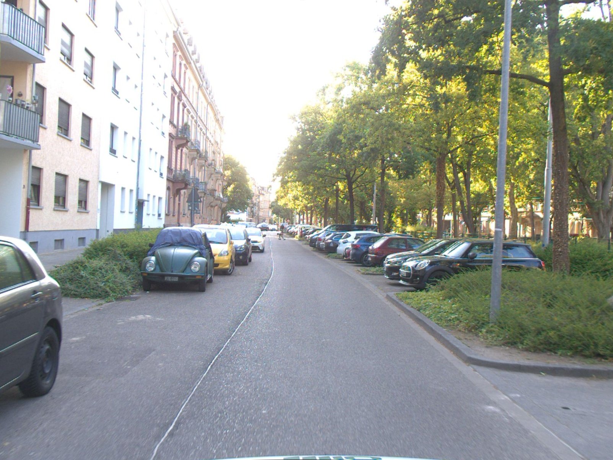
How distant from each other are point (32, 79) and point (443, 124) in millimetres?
13935

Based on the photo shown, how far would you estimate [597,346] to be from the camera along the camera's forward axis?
796 centimetres

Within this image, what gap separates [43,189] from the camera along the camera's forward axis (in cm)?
2208

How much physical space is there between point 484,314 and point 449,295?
261 centimetres

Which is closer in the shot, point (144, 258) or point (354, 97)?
point (144, 258)

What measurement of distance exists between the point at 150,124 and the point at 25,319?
1497 inches

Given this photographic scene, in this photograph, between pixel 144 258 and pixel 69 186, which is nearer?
pixel 144 258

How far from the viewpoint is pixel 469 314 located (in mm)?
9773

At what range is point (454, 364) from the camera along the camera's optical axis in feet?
23.8

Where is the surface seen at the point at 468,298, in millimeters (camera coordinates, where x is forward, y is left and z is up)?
(10921, -2851, -1149)

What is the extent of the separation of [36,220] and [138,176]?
55.1ft

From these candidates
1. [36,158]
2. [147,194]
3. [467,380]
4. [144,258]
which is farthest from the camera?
[147,194]

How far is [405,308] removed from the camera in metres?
12.3

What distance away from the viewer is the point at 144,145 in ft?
132

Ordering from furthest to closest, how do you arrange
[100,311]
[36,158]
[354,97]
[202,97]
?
[202,97]
[354,97]
[36,158]
[100,311]

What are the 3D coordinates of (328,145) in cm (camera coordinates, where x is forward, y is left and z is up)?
(3617, -129, 470)

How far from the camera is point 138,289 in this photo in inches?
588

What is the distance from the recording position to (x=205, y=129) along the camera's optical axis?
76.5 m

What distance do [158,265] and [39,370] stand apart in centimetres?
911

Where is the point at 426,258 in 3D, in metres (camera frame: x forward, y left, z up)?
(16.38, -3.16, -0.72)

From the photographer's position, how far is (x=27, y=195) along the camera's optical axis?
20.4m

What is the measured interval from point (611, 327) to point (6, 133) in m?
16.6

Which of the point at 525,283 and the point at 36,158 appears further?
the point at 36,158
